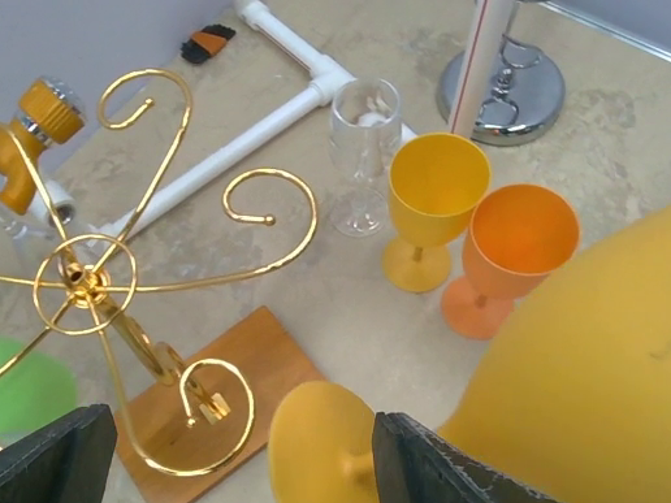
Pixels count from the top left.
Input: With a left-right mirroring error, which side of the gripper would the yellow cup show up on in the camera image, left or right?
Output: left
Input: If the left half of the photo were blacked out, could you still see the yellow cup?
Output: yes
